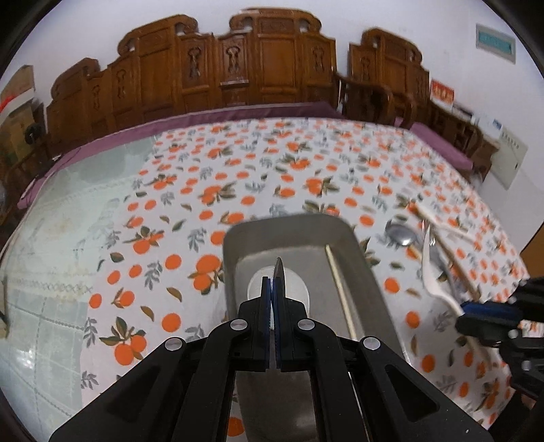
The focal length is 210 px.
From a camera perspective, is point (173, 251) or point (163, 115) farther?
point (163, 115)

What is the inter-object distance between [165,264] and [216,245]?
6.7 cm

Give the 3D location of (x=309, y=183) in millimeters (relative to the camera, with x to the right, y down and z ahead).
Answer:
(62, -77, 329)

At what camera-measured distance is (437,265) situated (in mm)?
224

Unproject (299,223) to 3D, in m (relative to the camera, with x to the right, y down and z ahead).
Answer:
(0.028, -0.008, 0.211)

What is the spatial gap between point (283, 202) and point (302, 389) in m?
0.238

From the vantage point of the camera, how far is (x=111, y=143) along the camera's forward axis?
2.643ft

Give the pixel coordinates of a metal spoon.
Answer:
(279, 268)

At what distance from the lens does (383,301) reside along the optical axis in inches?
5.70

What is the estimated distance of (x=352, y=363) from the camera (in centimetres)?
6.5

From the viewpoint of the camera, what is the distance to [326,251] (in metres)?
0.236

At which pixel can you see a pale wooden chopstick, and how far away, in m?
[340,289], 0.204 m

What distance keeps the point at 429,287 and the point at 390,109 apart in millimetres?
697

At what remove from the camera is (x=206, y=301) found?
7.81 inches

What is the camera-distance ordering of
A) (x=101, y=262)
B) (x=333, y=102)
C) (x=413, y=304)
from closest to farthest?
(x=413, y=304)
(x=101, y=262)
(x=333, y=102)

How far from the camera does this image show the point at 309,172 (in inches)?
13.92

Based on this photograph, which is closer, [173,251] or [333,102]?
[173,251]

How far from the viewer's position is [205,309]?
0.631 ft

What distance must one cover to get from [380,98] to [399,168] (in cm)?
47.5
